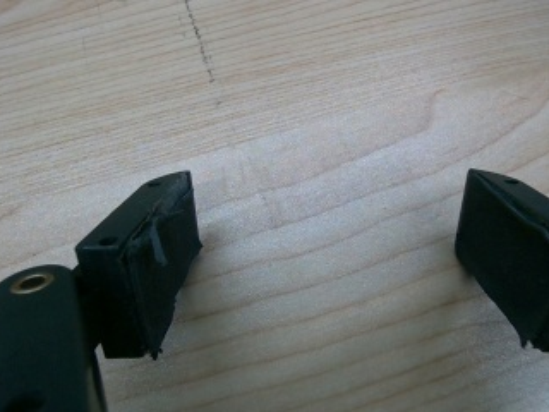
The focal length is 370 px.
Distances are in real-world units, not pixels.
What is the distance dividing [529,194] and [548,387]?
0.163 ft

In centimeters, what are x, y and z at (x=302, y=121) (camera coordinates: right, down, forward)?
(1.0, -2.8, 12.3)

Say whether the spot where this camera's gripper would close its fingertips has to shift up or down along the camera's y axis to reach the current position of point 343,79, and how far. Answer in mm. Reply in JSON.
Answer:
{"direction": "up", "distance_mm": 40}

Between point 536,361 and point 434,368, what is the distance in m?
0.026

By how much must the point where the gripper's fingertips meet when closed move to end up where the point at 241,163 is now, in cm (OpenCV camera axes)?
(-2.3, -0.8, 1.0)

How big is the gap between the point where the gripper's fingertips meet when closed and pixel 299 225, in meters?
0.012

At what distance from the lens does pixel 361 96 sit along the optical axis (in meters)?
0.126

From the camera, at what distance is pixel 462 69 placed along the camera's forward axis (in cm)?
12.9

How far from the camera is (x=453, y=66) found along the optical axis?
12.9 centimetres

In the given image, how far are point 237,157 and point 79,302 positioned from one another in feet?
0.219

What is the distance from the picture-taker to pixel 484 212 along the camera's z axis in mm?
79

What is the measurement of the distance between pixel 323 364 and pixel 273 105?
8.2cm

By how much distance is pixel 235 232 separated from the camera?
10.7 centimetres

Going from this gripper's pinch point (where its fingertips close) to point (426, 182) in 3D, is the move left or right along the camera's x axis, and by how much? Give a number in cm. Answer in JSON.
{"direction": "right", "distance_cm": 3.3}

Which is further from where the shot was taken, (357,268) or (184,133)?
(184,133)

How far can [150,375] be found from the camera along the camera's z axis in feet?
0.305

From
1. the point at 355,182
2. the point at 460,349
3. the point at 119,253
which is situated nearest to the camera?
the point at 119,253

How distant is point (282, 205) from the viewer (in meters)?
0.110

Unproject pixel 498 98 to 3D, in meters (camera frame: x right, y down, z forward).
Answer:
(0.077, -0.037, 0.122)

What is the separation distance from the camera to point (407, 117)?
0.121m

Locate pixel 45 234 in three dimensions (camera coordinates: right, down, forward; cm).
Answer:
(-6.5, 0.8, 11.1)

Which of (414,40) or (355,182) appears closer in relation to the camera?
(355,182)

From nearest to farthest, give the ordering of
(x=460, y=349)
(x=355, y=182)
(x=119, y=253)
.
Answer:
(x=119, y=253), (x=460, y=349), (x=355, y=182)

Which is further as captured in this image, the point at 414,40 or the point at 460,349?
the point at 414,40

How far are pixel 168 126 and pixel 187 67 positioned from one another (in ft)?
0.084

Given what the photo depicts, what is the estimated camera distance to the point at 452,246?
0.333 feet

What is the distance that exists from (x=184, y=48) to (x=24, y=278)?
10.2 centimetres
